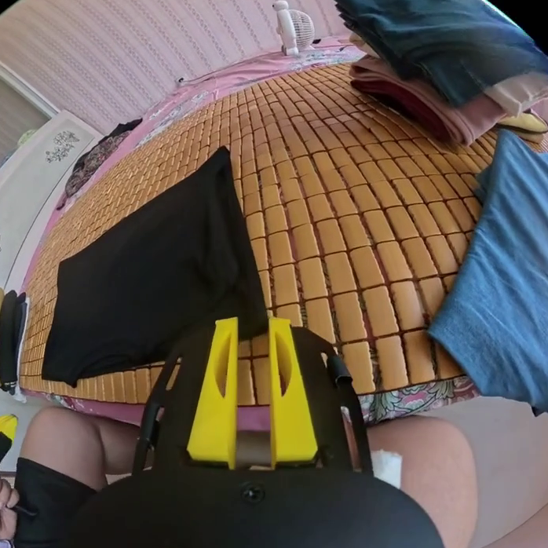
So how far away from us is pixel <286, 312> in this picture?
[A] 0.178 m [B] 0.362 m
[A]
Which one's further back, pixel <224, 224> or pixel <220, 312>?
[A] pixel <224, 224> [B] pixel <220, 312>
[A]
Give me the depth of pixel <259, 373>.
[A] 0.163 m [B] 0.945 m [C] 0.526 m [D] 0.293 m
[A]
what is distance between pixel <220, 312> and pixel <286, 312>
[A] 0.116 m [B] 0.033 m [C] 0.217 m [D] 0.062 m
[D]
